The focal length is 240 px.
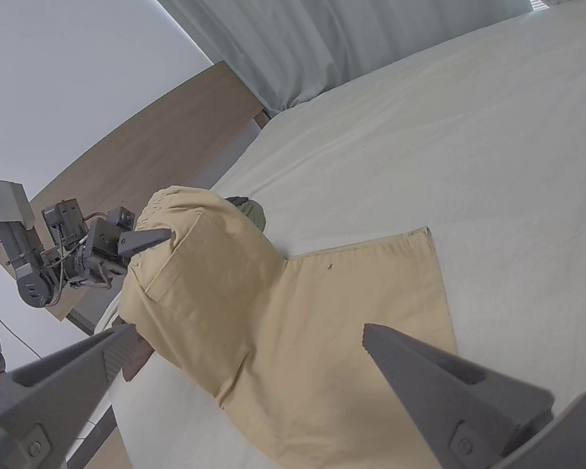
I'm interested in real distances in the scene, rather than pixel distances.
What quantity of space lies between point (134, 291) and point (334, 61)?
4.074ft

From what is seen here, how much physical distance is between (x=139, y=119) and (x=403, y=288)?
114.2cm

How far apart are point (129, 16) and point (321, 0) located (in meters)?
1.039

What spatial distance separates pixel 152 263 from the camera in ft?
0.761

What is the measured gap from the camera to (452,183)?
32.1 cm

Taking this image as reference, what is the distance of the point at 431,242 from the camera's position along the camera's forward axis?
11.00 inches

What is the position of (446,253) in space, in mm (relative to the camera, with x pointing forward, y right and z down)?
(265, 177, 24)

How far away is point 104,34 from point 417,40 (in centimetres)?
148.9

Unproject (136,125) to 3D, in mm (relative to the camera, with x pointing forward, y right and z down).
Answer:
(861, -675, -471)

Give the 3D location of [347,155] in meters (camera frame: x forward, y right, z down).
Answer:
(0.555, 0.130, -0.179)

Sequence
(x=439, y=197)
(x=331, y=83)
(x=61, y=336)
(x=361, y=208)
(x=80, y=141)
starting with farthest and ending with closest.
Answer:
1. (x=331, y=83)
2. (x=80, y=141)
3. (x=61, y=336)
4. (x=361, y=208)
5. (x=439, y=197)

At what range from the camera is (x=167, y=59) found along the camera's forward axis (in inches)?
39.71

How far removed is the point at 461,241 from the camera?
10.34 inches

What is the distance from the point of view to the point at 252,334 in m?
0.336

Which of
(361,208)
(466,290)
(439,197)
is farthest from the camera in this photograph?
(361,208)

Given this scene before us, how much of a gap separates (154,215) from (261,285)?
184 millimetres

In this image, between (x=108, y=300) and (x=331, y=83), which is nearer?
(x=108, y=300)

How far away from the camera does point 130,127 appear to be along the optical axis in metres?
0.842

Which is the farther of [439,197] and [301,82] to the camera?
[301,82]

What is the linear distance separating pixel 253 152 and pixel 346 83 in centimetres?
56.9

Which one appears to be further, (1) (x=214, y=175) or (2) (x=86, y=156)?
(1) (x=214, y=175)

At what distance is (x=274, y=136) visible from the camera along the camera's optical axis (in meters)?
1.046

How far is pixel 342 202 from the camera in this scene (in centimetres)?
44.7
